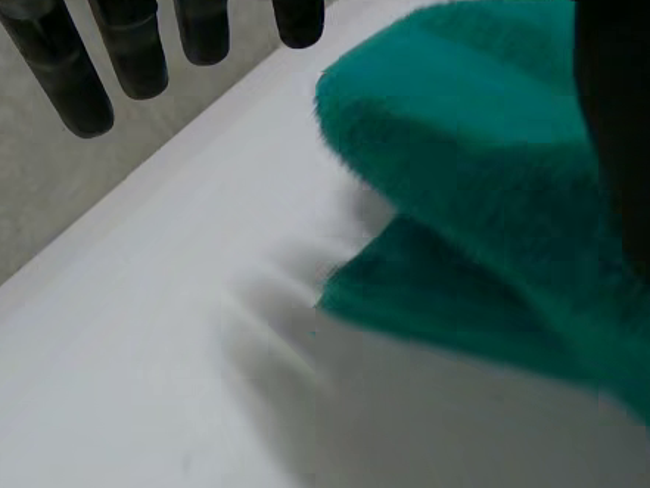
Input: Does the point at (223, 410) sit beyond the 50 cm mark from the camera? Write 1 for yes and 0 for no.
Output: 0
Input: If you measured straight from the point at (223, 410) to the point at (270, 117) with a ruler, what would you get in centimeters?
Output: Around 31.7 cm
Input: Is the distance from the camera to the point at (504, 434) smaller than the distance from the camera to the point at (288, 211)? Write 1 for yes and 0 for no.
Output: 1
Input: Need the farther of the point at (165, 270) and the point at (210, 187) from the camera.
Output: The point at (210, 187)
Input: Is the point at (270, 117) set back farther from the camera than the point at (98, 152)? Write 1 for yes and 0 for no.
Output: 0
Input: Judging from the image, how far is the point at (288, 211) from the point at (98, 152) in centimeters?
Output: Around 42.5 cm
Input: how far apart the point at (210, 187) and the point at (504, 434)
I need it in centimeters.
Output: Around 32.3 cm
